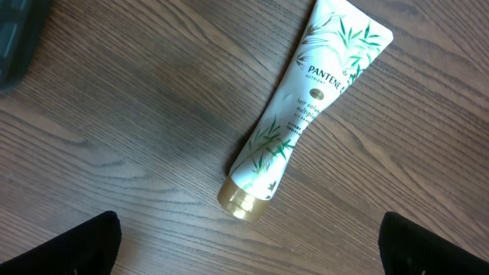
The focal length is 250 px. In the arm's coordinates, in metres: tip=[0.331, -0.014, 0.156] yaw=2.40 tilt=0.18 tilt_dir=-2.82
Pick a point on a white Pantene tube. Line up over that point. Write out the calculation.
White Pantene tube: pixel (345, 39)
Where the gripper would land: (229, 123)
Offset right in the picture: about 0.096 m
Offset up in the picture: about 0.080 m
Picture right, in the arm's axes = (cos(yaw), sin(yaw)) = (cos(2.40), sin(2.40)) = (-0.737, 0.675)
Picture up, in the arm's axes = (-sin(yaw), cos(yaw)) = (-0.675, -0.737)
Move = offset right * picture right + offset up * picture up = 0.096 * (-0.737, 0.675) + 0.080 * (-0.675, -0.737) = (-0.125, 0.006) m
Goal = tip + move = (0.331, -0.014) + (-0.125, 0.006) = (0.206, -0.008) m
Distance to move = sqrt((-0.125)^2 + 0.006^2) = 0.125 m
Lined up to begin with (within 0.02 m)? 0.125 >= 0.02, so no
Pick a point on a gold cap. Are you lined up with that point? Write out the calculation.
Gold cap: pixel (245, 206)
Where the gripper would land: (229, 123)
Offset right in the picture: about 0.012 m
Offset up in the picture: about -0.065 m
Picture right, in the arm's axes = (cos(yaw), sin(yaw)) = (cos(2.40), sin(2.40)) = (-0.737, 0.675)
Picture up, in the arm's axes = (-sin(yaw), cos(yaw)) = (-0.675, -0.737)
Move = offset right * picture right + offset up * picture up = 0.012 * (-0.737, 0.675) + (-0.065) * (-0.675, -0.737) = (0.035, 0.056) m
Goal = tip + move = (0.331, -0.014) + (0.035, 0.056) = (0.366, 0.042) m
Distance to move = sqrt(0.035^2 + 0.056^2) = 0.066 m
Lined up (within 0.02 m)? 0.066 >= 0.02, so no
